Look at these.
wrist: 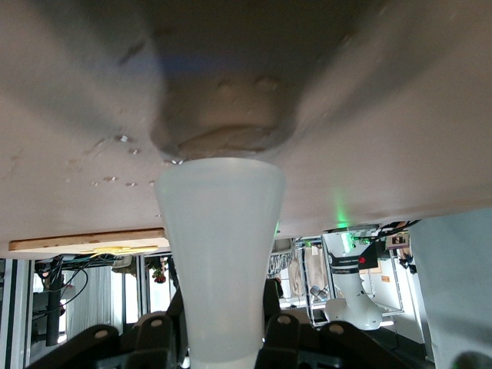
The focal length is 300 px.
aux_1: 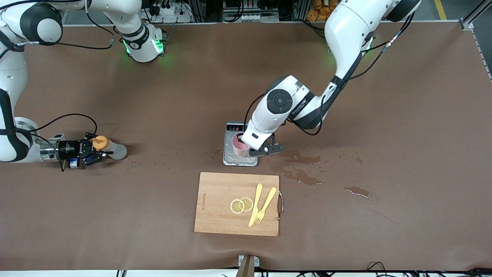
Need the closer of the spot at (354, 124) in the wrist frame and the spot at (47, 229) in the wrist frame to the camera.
spot at (354, 124) in the wrist frame
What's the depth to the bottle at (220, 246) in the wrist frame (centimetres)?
12.5
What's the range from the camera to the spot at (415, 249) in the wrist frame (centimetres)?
203.6
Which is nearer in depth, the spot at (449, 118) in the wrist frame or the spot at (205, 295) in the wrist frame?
spot at (205, 295) in the wrist frame
